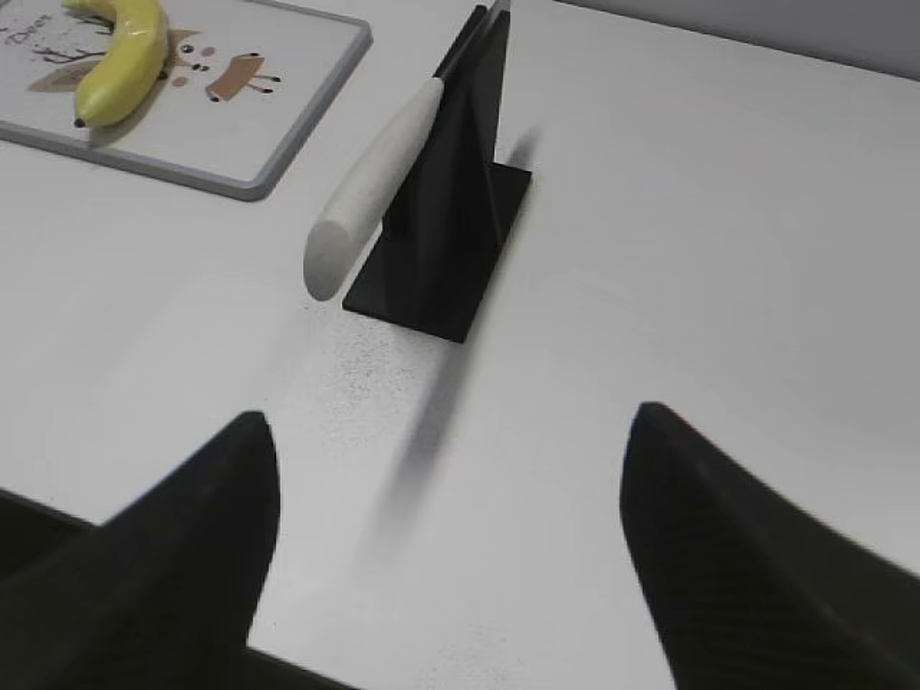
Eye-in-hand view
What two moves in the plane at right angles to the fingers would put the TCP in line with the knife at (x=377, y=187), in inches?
1.1 inches to the left and 0.2 inches up
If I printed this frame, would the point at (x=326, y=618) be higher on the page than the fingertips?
no
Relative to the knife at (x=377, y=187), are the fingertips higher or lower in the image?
lower
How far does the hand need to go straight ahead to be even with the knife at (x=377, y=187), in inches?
6.9 inches
